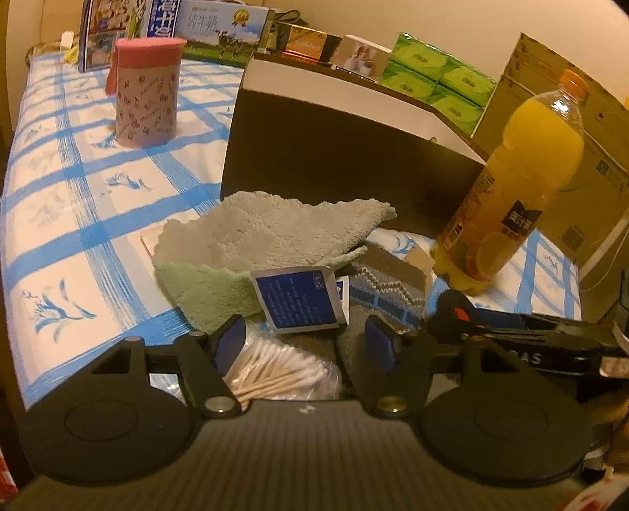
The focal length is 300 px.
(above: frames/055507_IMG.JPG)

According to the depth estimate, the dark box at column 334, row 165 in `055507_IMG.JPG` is 11 in from the camera.
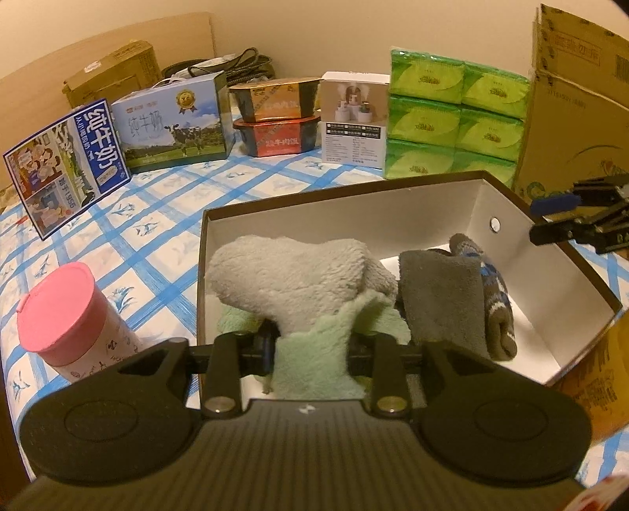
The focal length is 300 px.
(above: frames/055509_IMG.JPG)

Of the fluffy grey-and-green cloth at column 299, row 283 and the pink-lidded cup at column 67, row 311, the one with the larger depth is the pink-lidded cup.
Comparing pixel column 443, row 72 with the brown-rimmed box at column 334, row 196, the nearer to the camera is the brown-rimmed box at column 334, row 196.
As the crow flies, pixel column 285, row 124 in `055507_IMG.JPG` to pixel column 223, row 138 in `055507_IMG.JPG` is 7 in.
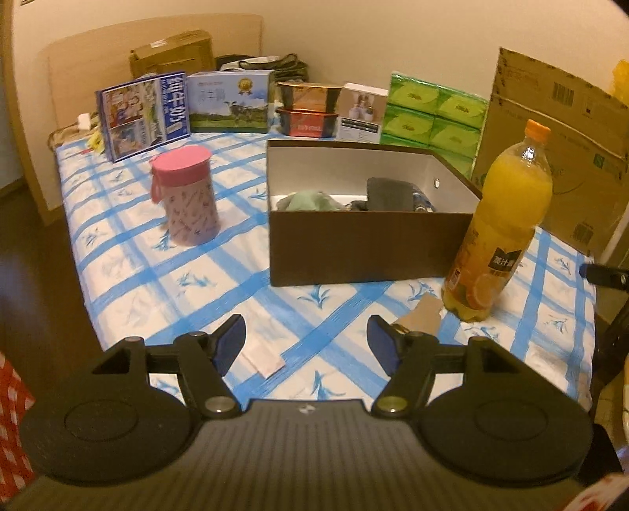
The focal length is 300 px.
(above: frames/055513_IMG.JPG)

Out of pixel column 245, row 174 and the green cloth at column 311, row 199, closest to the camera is the green cloth at column 311, row 199.
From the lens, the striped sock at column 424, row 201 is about 19 in away.
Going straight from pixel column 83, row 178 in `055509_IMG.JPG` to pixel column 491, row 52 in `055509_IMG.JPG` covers 49 in.
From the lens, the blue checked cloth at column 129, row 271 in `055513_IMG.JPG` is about 15 in away.
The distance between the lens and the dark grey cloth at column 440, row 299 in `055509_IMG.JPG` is 10 in.
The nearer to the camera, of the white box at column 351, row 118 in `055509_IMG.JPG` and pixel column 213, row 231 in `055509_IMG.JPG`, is pixel column 213, row 231 in `055509_IMG.JPG`.
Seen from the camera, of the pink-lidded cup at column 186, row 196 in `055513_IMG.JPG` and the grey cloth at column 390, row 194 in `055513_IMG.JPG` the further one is the grey cloth.
